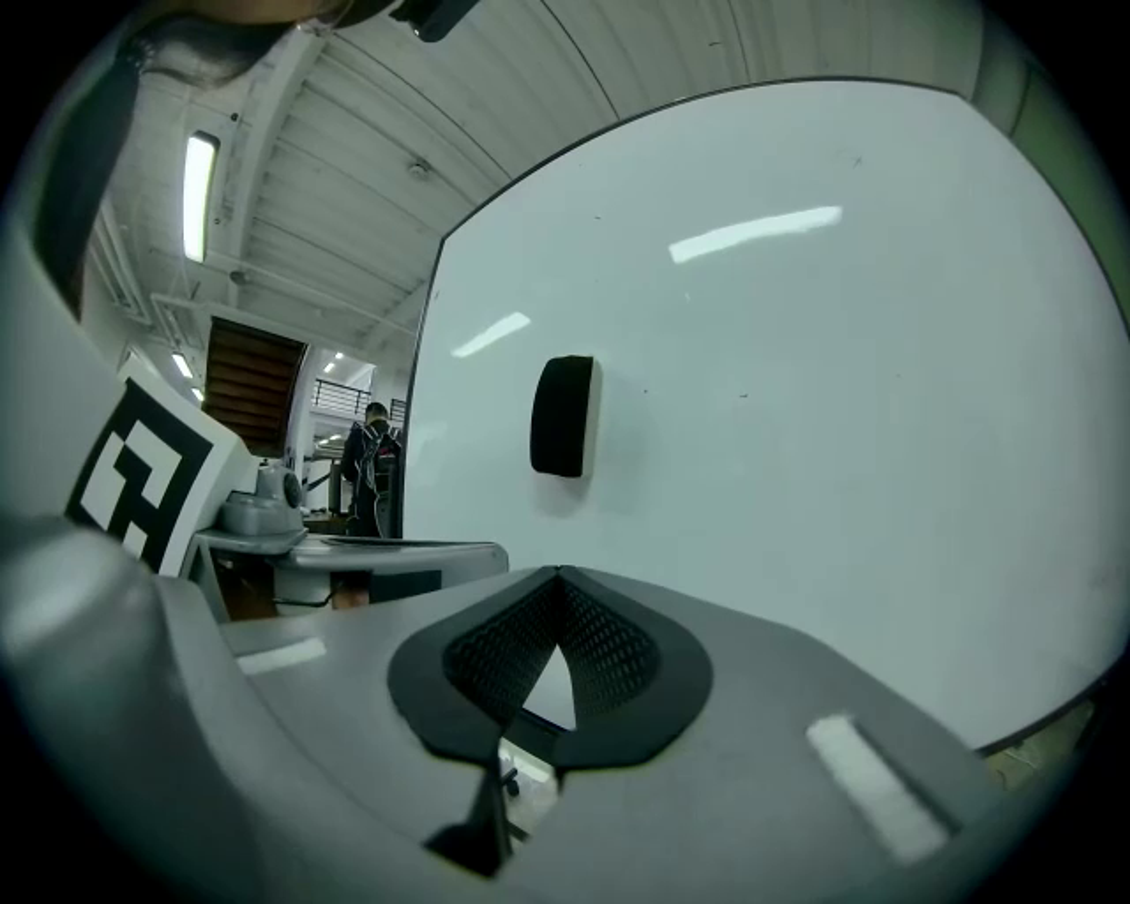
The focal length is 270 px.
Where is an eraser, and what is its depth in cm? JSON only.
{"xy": [562, 415], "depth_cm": 23.1}
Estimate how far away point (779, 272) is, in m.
0.16
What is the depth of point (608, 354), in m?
0.24
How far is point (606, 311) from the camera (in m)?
0.25
